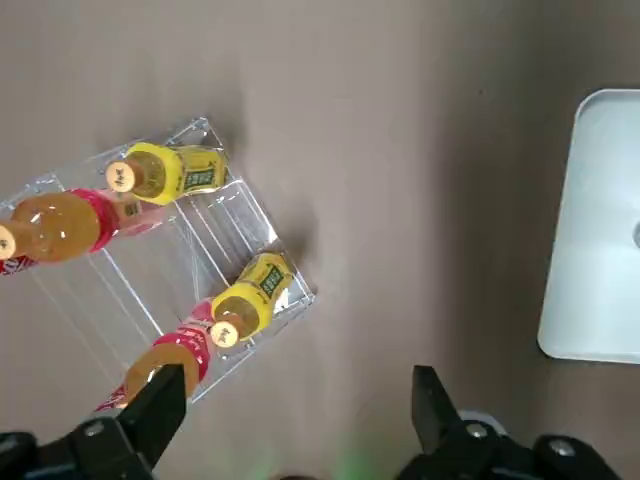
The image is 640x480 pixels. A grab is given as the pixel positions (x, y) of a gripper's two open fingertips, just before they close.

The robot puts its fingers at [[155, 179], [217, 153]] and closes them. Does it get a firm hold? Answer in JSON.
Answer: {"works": false, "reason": "finger_hits_object"}

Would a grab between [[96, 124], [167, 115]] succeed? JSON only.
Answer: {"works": false, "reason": "misses"}

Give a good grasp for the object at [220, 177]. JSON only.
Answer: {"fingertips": [[123, 141], [154, 208]]}

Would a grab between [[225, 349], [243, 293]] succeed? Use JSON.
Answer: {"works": true}

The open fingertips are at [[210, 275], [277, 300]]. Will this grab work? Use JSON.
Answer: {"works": false, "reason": "misses"}

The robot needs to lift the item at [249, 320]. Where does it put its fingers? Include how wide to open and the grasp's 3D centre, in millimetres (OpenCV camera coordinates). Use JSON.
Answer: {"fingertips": [[206, 302], [272, 329]], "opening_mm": 77, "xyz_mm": [-88, 75, 414]}

